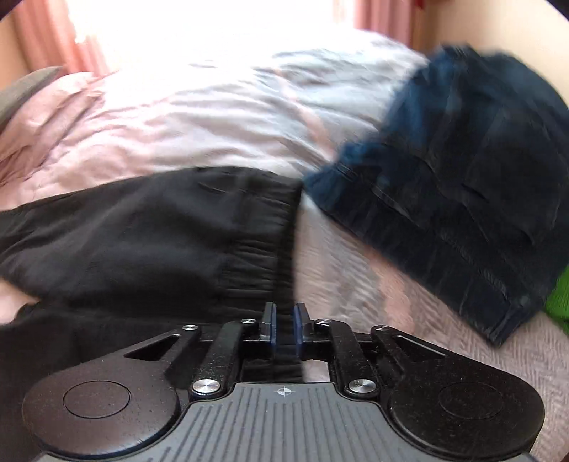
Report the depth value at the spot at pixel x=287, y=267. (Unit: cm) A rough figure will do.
24 cm
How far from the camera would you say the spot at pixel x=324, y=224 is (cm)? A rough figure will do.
27 cm
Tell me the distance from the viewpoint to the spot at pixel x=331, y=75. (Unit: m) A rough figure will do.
0.54 m
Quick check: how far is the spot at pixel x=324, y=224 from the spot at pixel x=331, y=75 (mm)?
484 mm
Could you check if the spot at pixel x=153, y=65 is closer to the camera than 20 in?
no
